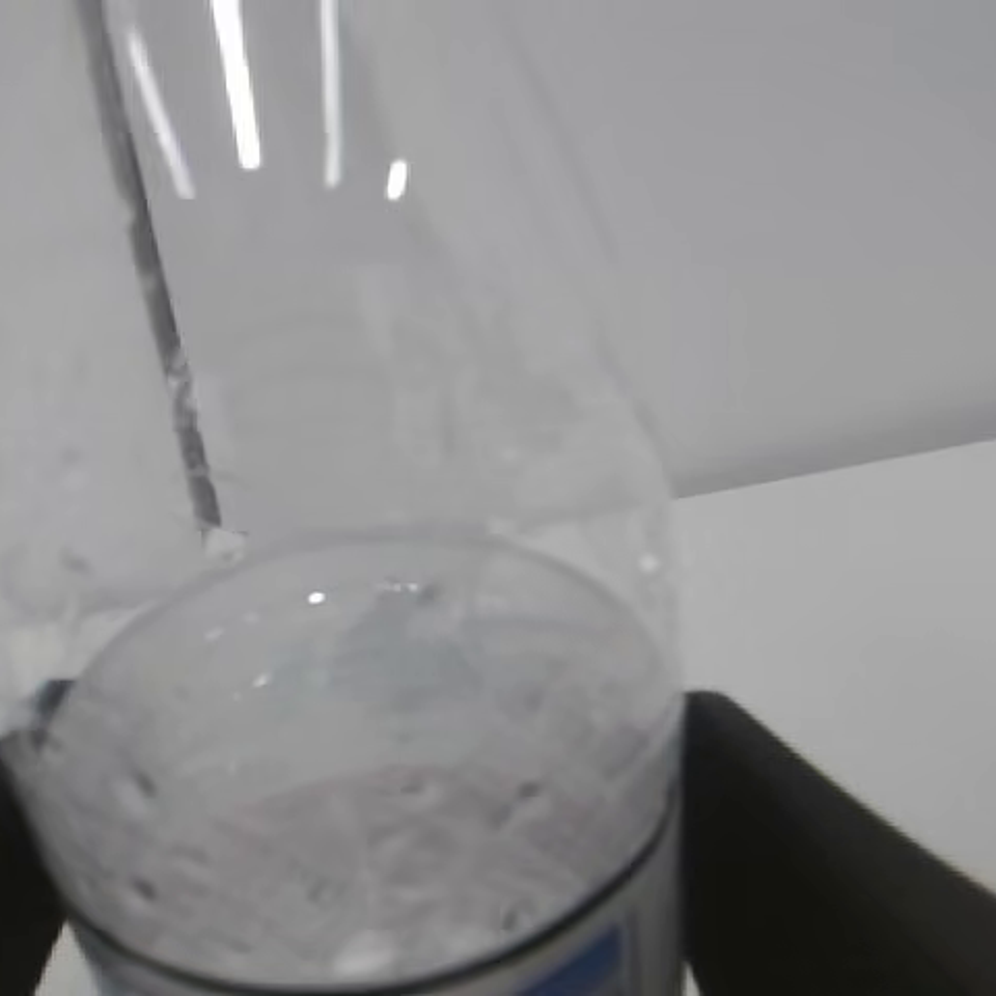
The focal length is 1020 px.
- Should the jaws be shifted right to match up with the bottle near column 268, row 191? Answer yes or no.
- No
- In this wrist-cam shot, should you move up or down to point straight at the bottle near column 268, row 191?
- Up
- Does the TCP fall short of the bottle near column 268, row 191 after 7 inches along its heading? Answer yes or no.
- Yes
